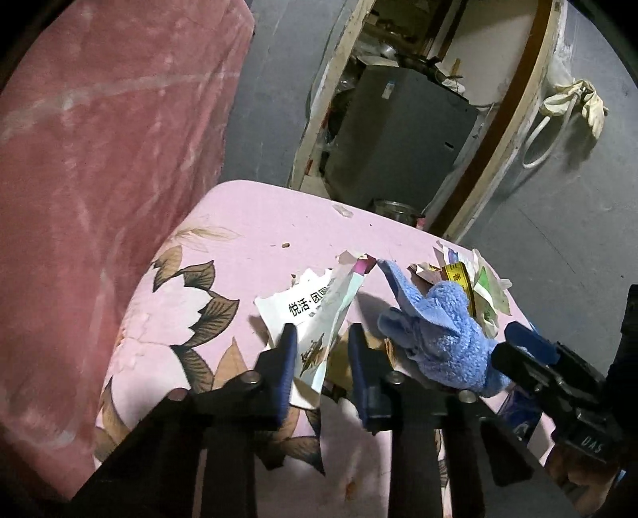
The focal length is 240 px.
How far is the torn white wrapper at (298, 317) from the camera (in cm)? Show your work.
Actual span ≈ 5.0 cm
Endpoints: (254, 300), (338, 333)
Apparent span = √((338 − 254)² + (333 − 300)²) = 90 px
Depth = focal length × actual span / apparent span = 240 × 5.0 / 90 = 13.3 cm
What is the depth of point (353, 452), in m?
0.099
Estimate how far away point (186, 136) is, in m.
0.214
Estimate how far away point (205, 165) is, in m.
0.347
